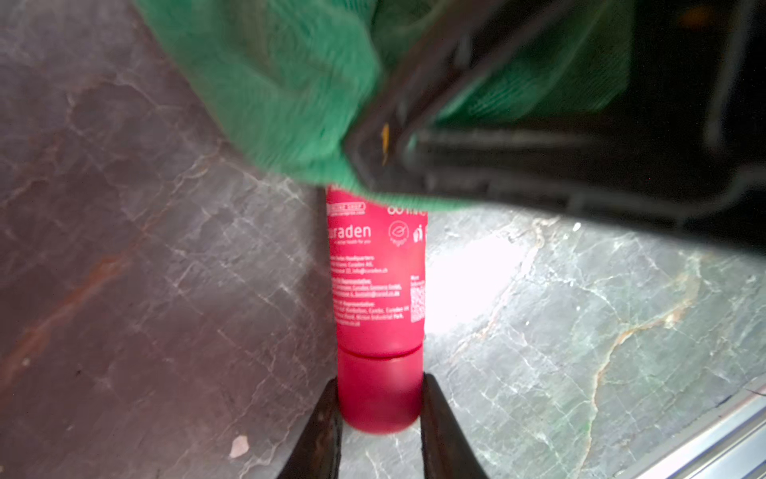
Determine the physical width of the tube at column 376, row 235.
27mm
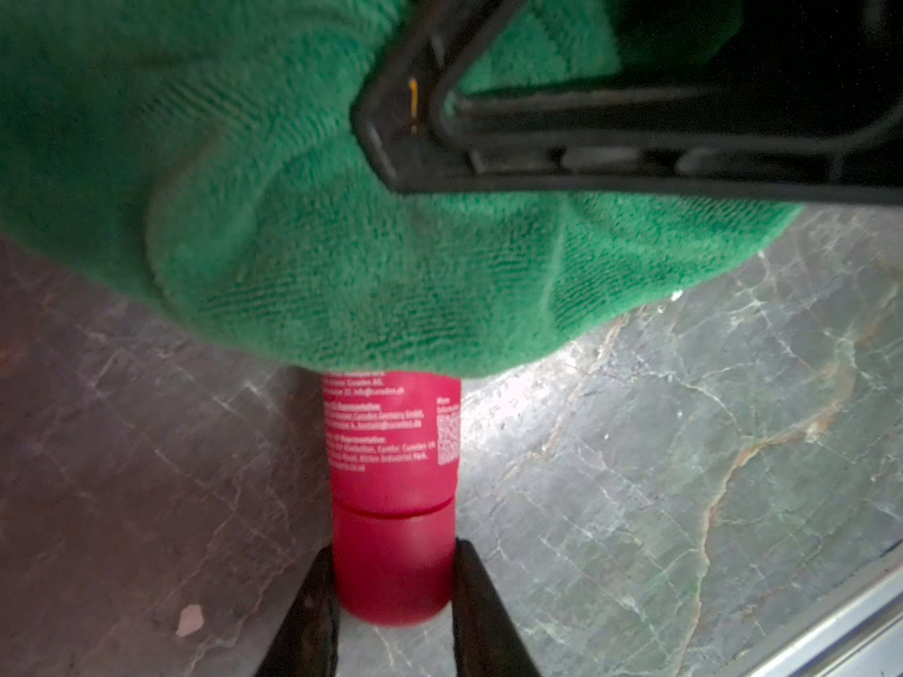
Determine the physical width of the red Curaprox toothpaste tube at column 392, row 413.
25mm
